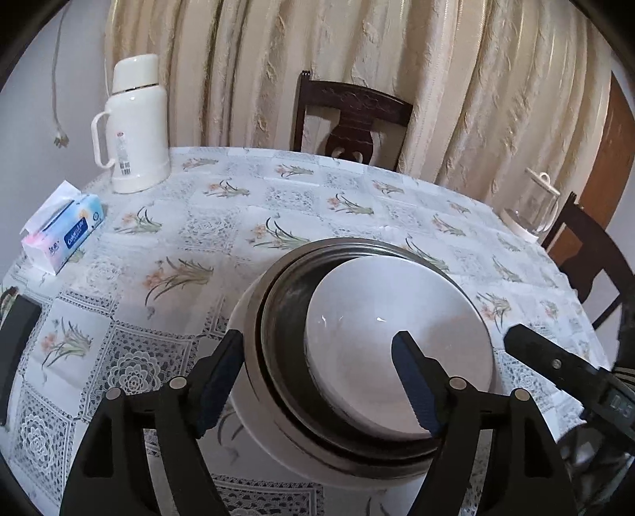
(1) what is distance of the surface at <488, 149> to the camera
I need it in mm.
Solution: Roughly 713 millimeters
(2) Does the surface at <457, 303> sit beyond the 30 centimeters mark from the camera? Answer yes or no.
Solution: No
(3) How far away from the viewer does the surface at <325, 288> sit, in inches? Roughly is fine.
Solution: Roughly 6 inches
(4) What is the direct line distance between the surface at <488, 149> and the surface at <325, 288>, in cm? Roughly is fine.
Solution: Roughly 101 centimeters
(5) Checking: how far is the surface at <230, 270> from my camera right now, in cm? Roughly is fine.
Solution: Roughly 24 centimeters
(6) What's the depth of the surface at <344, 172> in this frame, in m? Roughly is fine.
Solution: Roughly 0.50 meters
